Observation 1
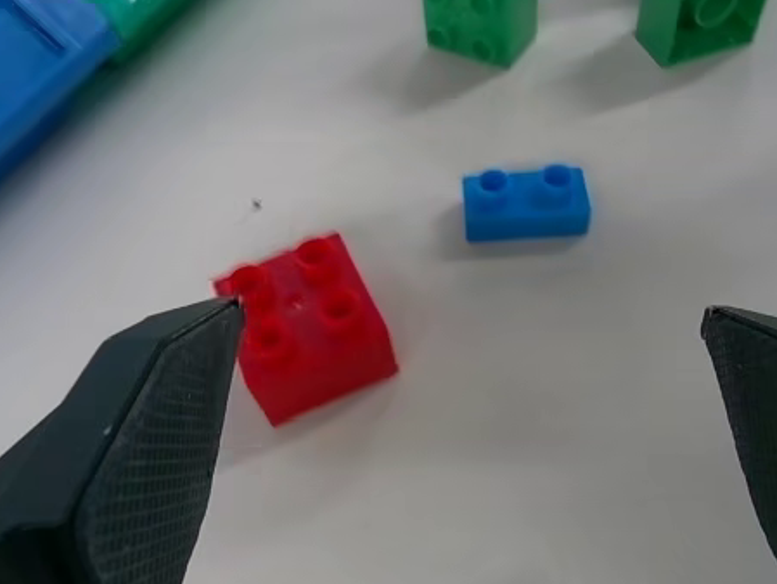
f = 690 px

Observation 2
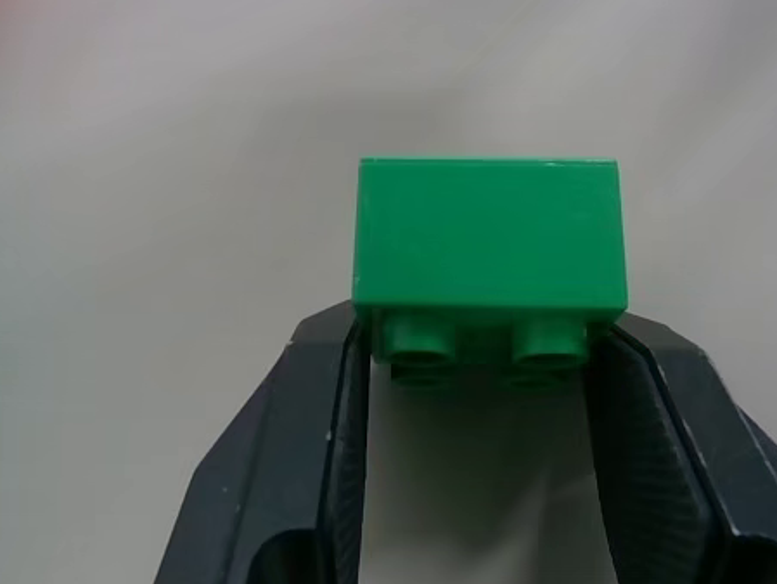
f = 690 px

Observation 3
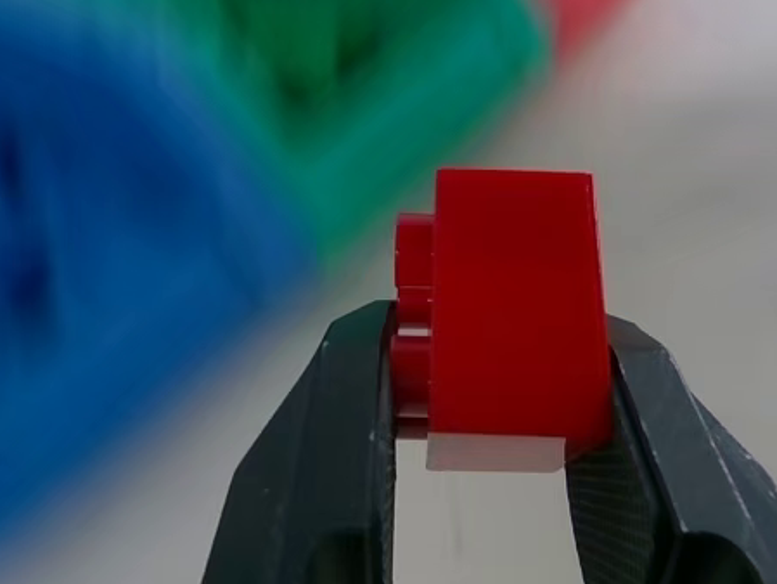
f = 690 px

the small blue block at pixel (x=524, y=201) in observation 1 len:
31 mm
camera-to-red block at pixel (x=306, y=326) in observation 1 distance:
147 mm
